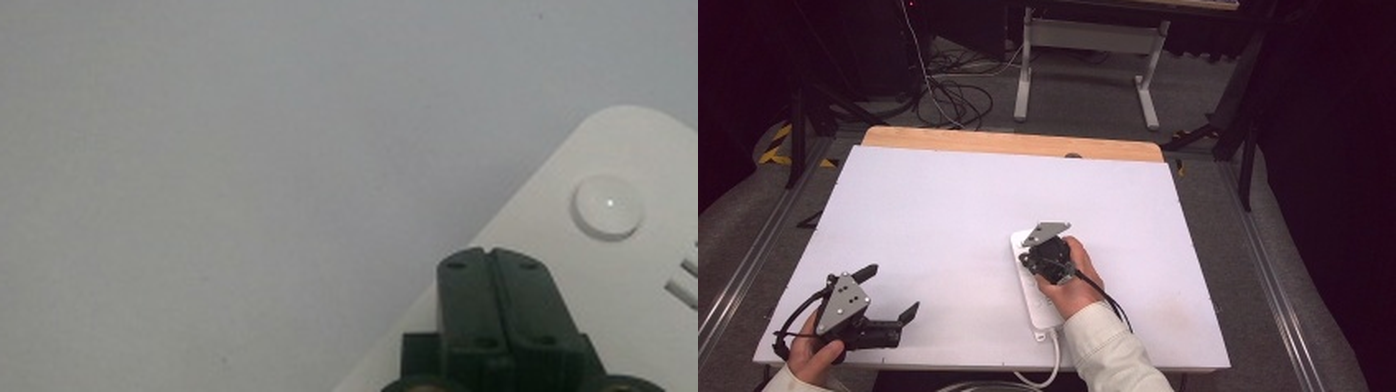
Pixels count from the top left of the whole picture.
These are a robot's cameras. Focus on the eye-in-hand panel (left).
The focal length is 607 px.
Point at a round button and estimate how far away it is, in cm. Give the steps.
Location: (610, 206)
Endpoints: (574, 208), (643, 208)
Size in the image = 643 - 574 = 69 px
True size ≈ 1.5 cm
Distance from the camera = focal length × true size / size in the image = 607 × 1.5 / 69 = 13.2 cm
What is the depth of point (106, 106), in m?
0.168
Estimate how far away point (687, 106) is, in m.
0.182
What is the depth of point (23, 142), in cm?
16.1
